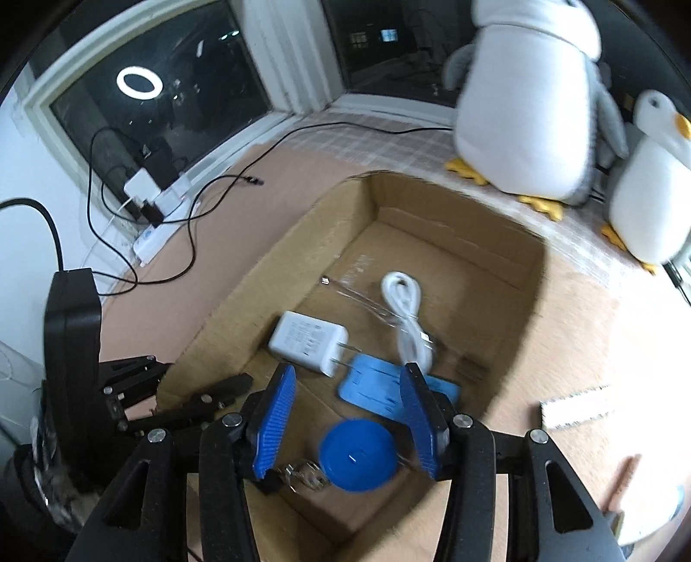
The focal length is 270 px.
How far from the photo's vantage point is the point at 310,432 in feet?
0.566

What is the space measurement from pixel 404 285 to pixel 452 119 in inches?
12.82

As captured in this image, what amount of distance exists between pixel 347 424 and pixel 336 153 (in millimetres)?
351

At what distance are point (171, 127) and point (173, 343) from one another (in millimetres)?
378

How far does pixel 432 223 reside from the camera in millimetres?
214

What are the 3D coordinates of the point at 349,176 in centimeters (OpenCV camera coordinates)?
(0.2, -15.6, 30.9)

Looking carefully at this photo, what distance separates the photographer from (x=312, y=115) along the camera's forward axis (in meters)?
0.444

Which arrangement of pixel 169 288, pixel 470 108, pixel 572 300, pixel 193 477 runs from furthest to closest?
pixel 169 288, pixel 470 108, pixel 572 300, pixel 193 477

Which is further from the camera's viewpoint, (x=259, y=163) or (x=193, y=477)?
(x=259, y=163)

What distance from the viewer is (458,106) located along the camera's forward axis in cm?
22.5

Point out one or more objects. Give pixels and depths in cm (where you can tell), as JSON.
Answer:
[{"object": "cardboard box", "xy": [277, 268], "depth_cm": 19.5}, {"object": "round blue tape measure", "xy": [359, 458], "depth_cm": 14.4}, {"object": "flat blue stand", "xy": [380, 389], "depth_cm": 17.5}, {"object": "small white block", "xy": [575, 409]}, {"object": "key ring", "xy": [302, 474]}, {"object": "white AC adapter", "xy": [309, 340], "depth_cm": 18.5}]

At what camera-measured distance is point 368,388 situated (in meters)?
0.177

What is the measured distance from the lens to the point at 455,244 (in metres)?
0.210

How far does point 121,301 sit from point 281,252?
1.065ft

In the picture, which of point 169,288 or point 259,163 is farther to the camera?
point 259,163

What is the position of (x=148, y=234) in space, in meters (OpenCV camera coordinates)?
(-0.309, -0.103, 0.321)

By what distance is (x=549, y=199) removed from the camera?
22.4 cm

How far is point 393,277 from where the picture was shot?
7.85 inches
